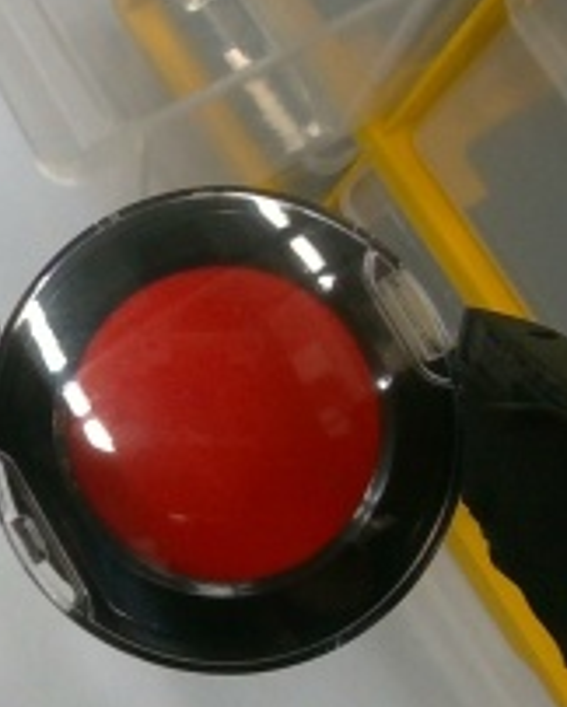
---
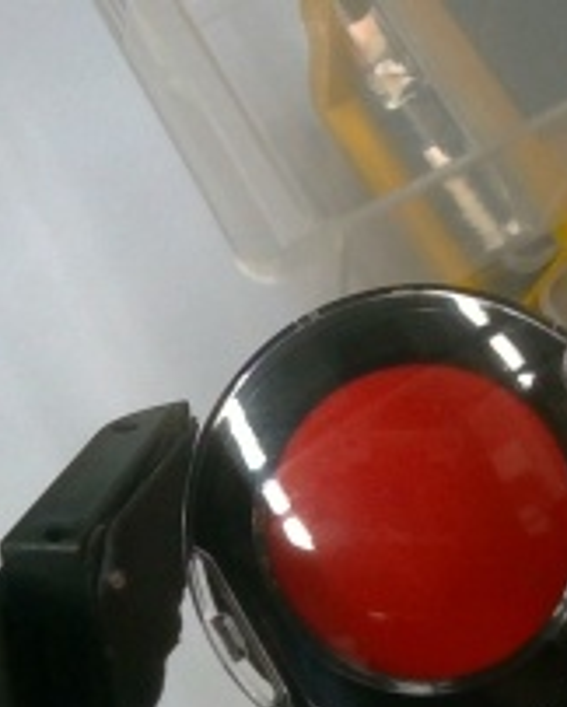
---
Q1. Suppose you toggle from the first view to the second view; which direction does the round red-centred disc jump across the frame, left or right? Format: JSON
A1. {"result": "right"}

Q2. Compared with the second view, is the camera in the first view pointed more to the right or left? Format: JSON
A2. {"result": "right"}

